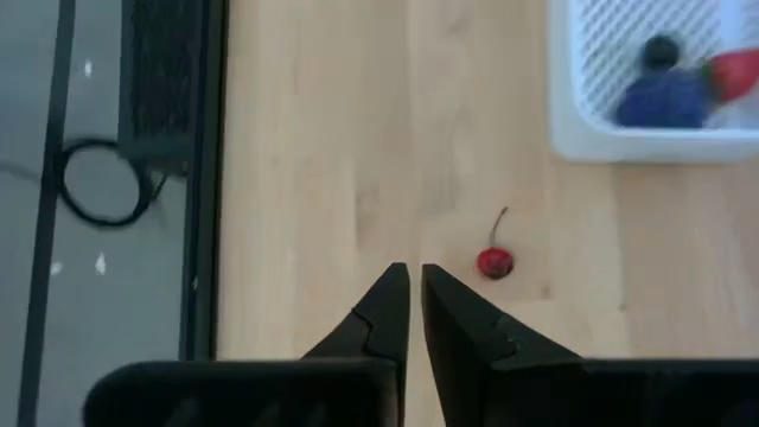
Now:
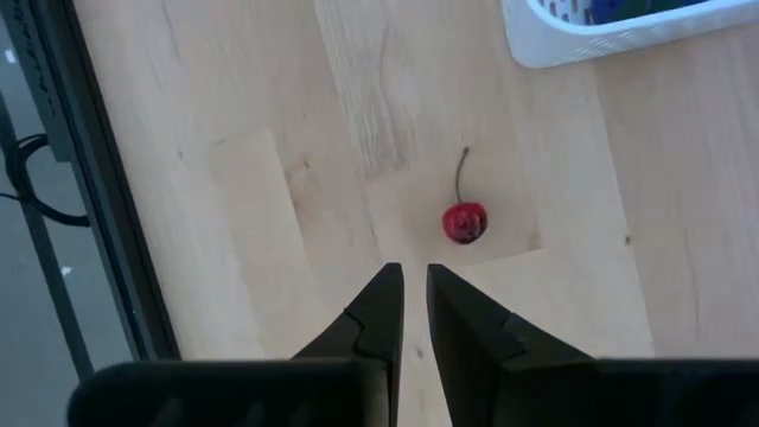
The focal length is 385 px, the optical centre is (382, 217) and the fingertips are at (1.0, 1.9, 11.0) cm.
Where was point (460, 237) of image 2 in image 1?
[490, 272]
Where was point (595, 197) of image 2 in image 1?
[600, 267]
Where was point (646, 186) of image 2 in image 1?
[641, 268]
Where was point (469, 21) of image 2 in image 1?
[522, 114]
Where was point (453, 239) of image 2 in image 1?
[484, 273]
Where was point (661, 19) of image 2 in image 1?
[675, 135]
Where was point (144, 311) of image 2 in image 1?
[201, 311]
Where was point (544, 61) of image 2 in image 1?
[577, 152]
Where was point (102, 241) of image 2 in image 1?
[189, 230]
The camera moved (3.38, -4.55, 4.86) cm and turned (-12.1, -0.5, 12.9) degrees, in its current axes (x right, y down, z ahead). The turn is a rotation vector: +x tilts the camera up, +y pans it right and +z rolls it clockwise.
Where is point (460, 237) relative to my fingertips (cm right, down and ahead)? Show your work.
Same point in image 1: (490, 272)
Lens distortion: small
Without the rotation = (490, 272) rotated by (12.1, 0.5, -12.9) degrees = (494, 165)
Parallax in y = 165 − 237 = -72 px
Pixels from centre = 165 − 217 = -52 px
Depth = (focal length × move down − pixels from centre × move ahead) ÷ parallax = (385 × (-4.55) − (-52) × 4.86) ÷ (-72) = (-1751.75 − (-252.72)) ÷ (-72) = -1499.03 ÷ (-72) = 20.8 cm
Right of the camera = (x − centre x) × depth ÷ focal length = (460 − 382) × 20.8 ÷ 385 = 4.2 cm
Down from the camera = (y − centre y) × depth ÷ focal length = (237 − 217) × 20.8 ÷ 385 = 1.1 cm
From the fingertips = (right, down, depth) − fingertips = (4.2, 1.1, 20.8) − (1.0, 1.9, 11.0) = (3.2, -0.8, 9.8) cm
Would closing now pinch that exact spot? no
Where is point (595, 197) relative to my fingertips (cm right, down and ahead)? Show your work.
Same point in image 1: (600, 267)
Lens distortion: small
Without the rotation = (600, 267) rotated by (12.1, 0.5, -12.9) degrees = (603, 135)
Parallax in y = 135 − 197 = -62 px
Pixels from centre = 135 − 217 = -82 px
Depth = (focal length × move down − pixels from centre × move ahead) ÷ parallax = (385 × (-4.55) − (-82) × 4.86) ÷ (-62) = (-1751.75 − (-398.52)) ÷ (-62) = -1353.23 ÷ (-62) = 21.8 cm
Right of the camera = (x − centre x) × depth ÷ focal length = (595 − 382) × 21.8 ÷ 385 = 12.1 cm
Down from the camera = (y − centre y) × depth ÷ focal length = (197 − 217) × 21.8 ÷ 385 = -1.1 cm
From the fingertips = (right, down, depth) − fingertips = (12.1, -1.1, 21.8) − (1.0, 1.9, 11.0) = (11.1, -3.0, 10.8) cm
Would closing now pinch that exact spot? no
